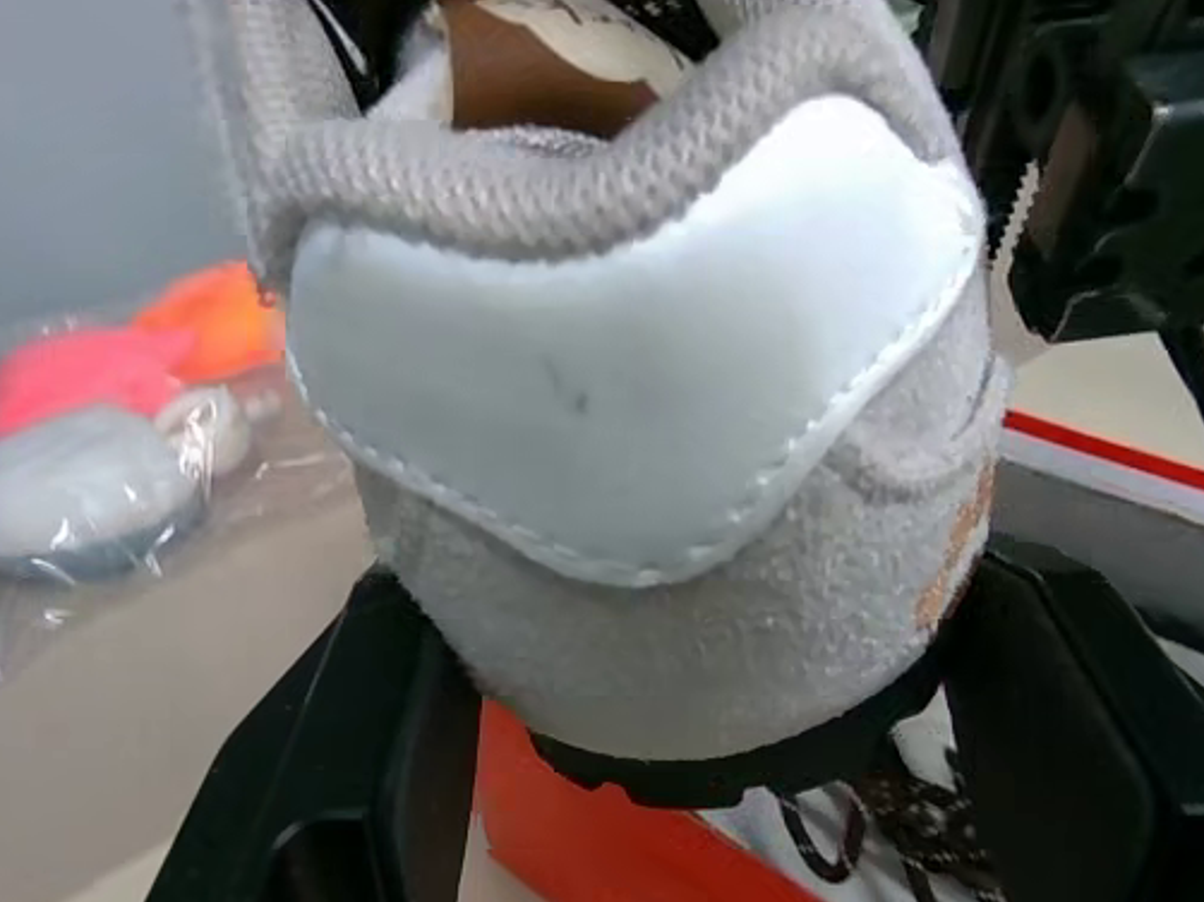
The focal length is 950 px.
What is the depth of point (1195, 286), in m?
0.116
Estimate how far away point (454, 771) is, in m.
0.074
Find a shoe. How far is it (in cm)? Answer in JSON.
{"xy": [612, 214], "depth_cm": 5.3}
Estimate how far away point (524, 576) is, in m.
0.066
